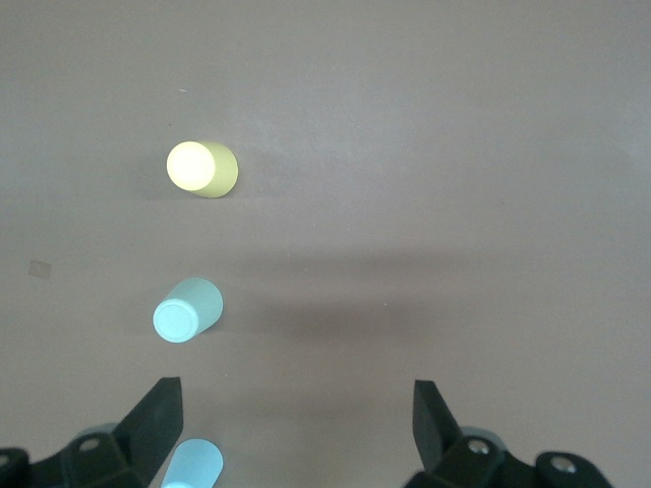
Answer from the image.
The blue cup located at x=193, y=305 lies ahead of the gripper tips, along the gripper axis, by 0.319 metres.
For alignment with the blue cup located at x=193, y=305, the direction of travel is left.
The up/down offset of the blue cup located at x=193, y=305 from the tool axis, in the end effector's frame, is 0.051 metres down.
